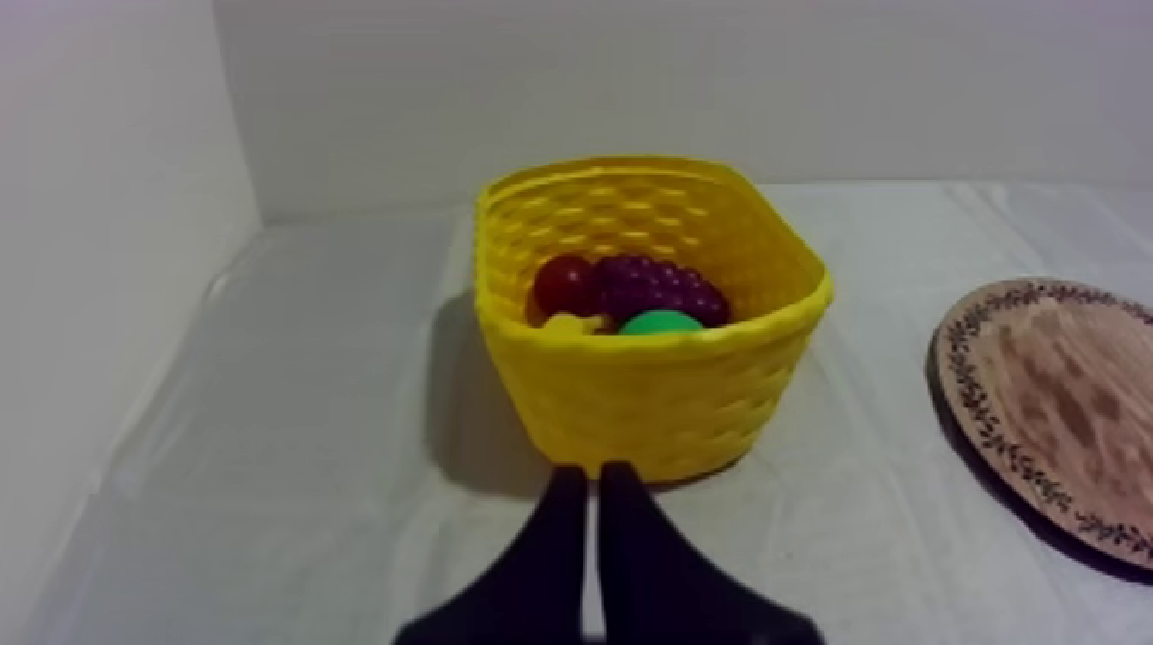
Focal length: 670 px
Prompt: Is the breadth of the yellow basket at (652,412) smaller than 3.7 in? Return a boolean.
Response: false

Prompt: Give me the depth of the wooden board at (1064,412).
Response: about 14.1 in

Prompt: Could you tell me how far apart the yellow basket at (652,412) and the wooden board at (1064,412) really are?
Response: about 11.7 in

